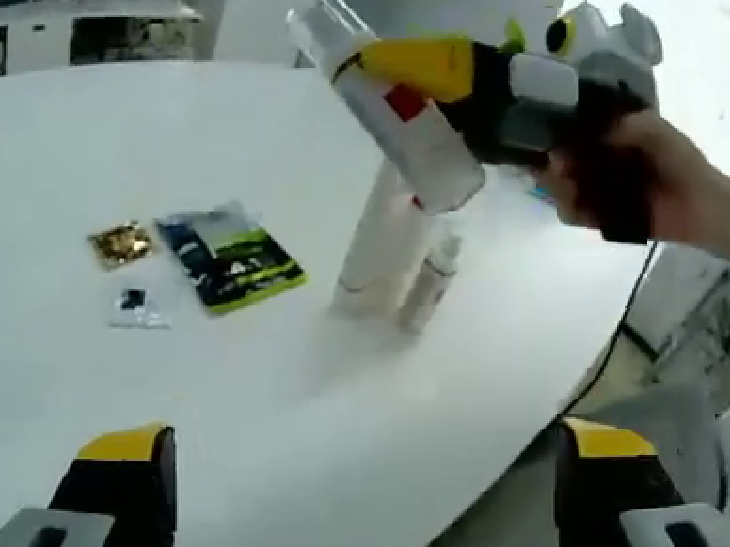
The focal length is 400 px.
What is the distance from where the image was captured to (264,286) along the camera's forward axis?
0.39 metres

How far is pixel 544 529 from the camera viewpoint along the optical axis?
0.26 m

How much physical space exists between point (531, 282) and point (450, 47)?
19.11 inches

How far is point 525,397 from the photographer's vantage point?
0.38 meters

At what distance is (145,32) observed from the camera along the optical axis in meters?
2.83

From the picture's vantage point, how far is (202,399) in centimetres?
27.4

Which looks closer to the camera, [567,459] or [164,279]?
[567,459]

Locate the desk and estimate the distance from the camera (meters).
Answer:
(55, 173), 0.402 meters

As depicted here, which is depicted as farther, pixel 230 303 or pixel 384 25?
pixel 384 25

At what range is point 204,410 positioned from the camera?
0.27 m

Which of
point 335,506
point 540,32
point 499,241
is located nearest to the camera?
point 335,506

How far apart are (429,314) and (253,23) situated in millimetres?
2747

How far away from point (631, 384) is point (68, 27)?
3.52m

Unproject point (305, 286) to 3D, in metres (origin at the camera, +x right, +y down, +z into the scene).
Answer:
(-0.061, 0.014, 0.407)

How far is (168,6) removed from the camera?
198.1cm

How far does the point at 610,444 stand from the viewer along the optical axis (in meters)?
0.09

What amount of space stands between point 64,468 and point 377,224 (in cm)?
31.0

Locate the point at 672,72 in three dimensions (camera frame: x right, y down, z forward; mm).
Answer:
(1752, -1108, 1521)
